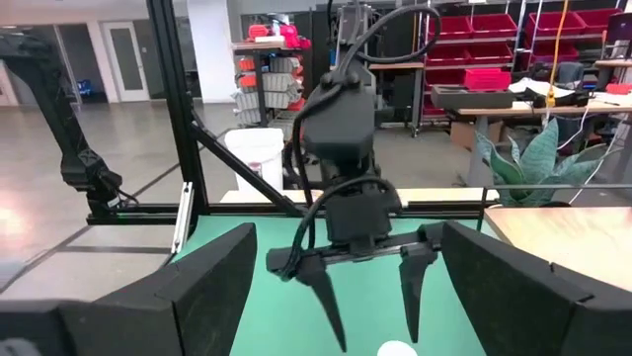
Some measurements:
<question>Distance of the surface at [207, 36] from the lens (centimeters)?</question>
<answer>467 cm.</answer>
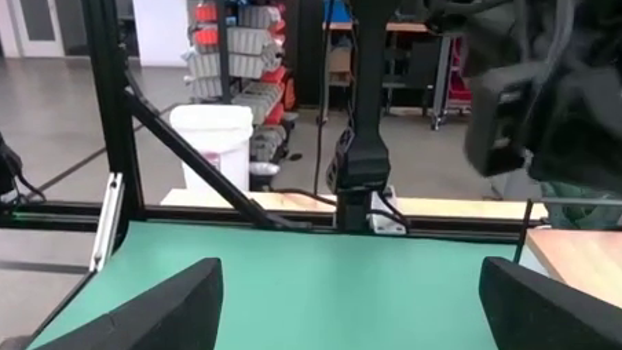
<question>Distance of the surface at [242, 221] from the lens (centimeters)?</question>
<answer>73 cm.</answer>
